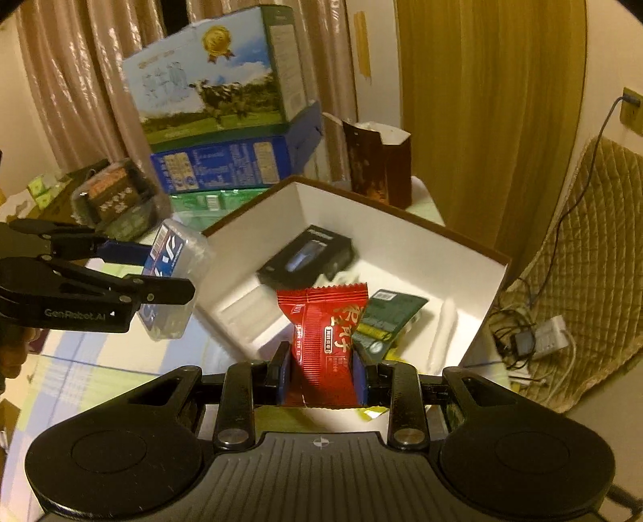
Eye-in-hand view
[request] How much depth separates the spot at <325, 40> from the spot at <332, 107> (inches)? Number only.
[reply] 9.2
[request] Give me the difference in range between the spot at <483, 134> and the spot at <325, 332>, the first being farther. [inches] Number only.
[reply] 16.5
[request] How do the spot at <368, 184> and the spot at <335, 299> compare, which is closer to the camera?
[reply] spot at <335, 299>
[request] Please give distance of the spot at <335, 299> from the spot at <325, 332>. [inches] Number only.
[reply] 0.6
[request] The spot at <368, 184> from the spot at <332, 107>, distance (inches)? Number only.
[reply] 38.0
[request] How far away does the spot at <202, 384> sit from the point where this was shot (inches)? Number only.
[reply] 3.2
